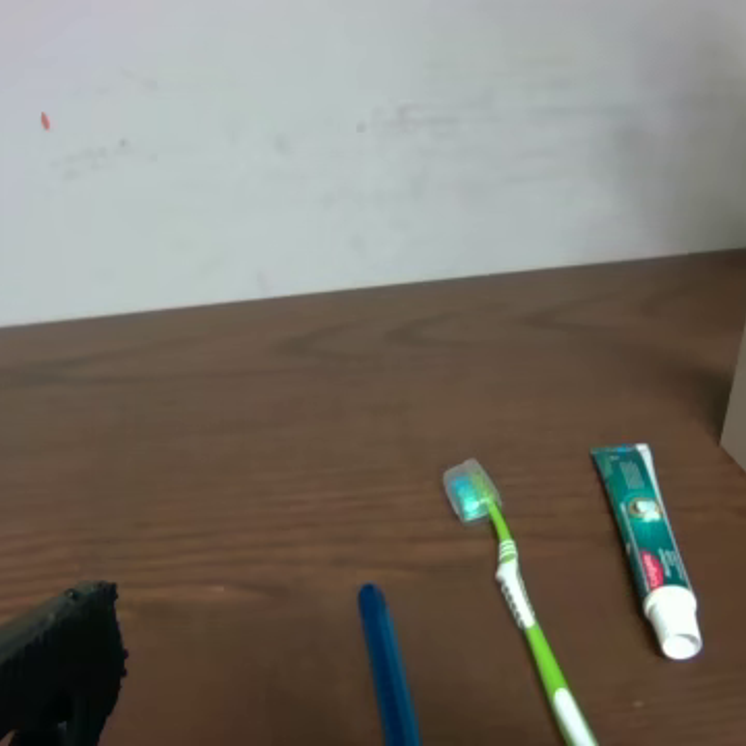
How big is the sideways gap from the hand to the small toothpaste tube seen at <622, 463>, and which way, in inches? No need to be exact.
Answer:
About 4 inches right, I think.
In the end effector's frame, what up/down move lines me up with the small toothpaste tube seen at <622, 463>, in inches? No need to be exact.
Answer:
The up/down offset of the small toothpaste tube seen at <622, 463> from the tool axis, in the gripper frame, is 5 inches down.
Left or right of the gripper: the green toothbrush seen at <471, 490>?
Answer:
Looks like right.
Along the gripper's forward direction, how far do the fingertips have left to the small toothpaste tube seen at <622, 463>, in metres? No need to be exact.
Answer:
The small toothpaste tube seen at <622, 463> is 0.24 metres ahead.
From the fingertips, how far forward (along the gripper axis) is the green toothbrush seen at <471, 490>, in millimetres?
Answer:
I'd say 228 millimetres.
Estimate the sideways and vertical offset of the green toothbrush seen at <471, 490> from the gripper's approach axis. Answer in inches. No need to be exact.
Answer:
The in-plane displacement from the gripper axis to the green toothbrush seen at <471, 490> amounts to 1 inch right and 6 inches down.
